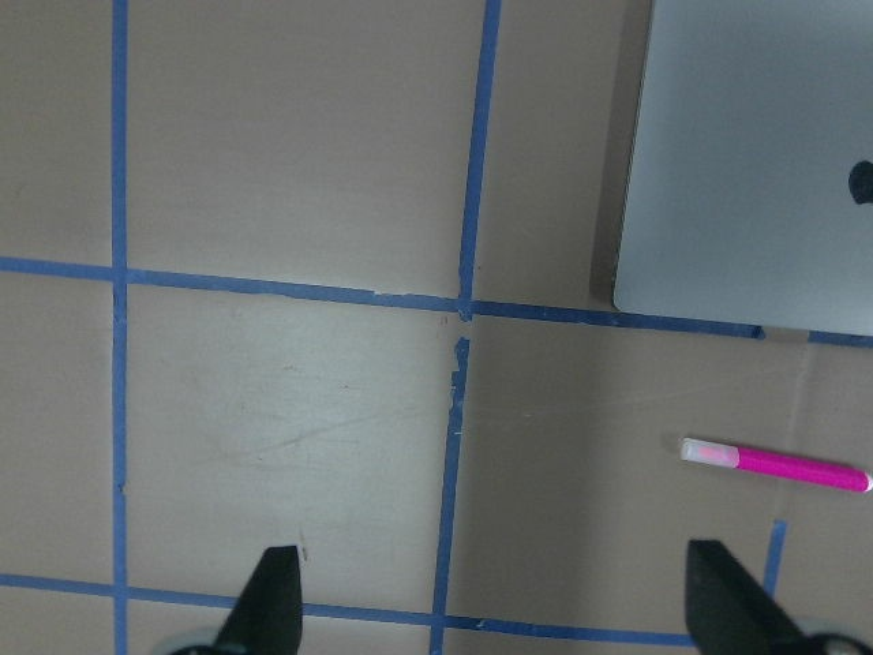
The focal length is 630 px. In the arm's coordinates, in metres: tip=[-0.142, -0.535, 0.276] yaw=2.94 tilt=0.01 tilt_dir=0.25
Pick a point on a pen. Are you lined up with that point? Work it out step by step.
Pen: at (765, 463)
Spot straight below the gripper: (465, 363)
Gap right in the image ≈ 0.206 m
Gap up in the image ≈ -0.073 m
Image right, in the arm's axes = (cos(yaw), sin(yaw)) = (cos(2.94), sin(2.94)) = (-0.980, 0.200)
Image up, in the arm's axes = (-sin(yaw), cos(yaw)) = (-0.200, -0.980)
Move = gap right × image right + gap up × image up = 0.206 × (-0.980, 0.200) + (-0.073) × (-0.200, -0.980) = (-0.187, 0.113) m
Target = tip + move = (-0.142, -0.535) + (-0.187, 0.113) = (-0.329, -0.422) m
Length of the move = √((-0.187)² + 0.113²) = 0.218 m
Lined up (within 0.02 m)? 0.218 ≥ 0.02, so no
